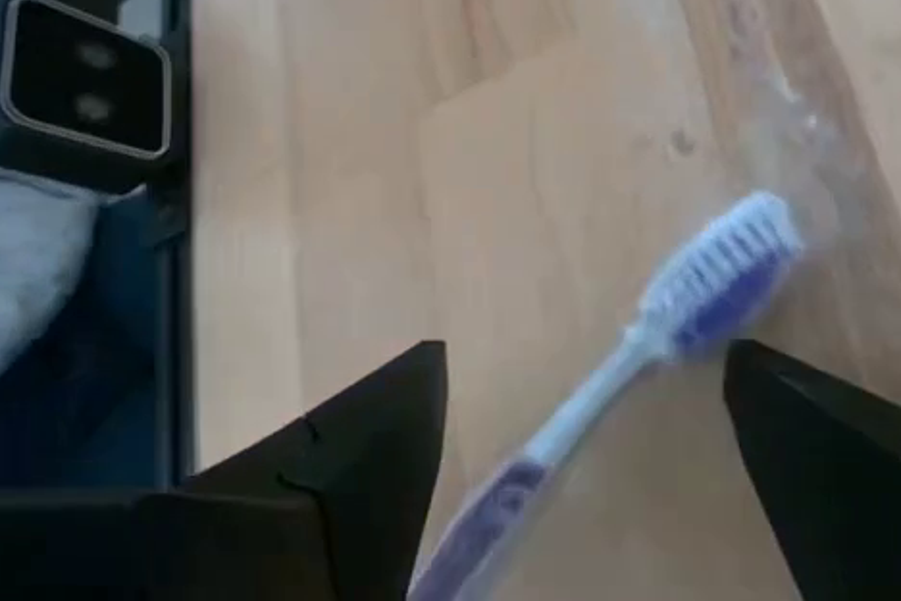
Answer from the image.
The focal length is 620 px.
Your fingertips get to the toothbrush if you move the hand 0.02 m to the right, 0.01 m up and 0.00 m forward.
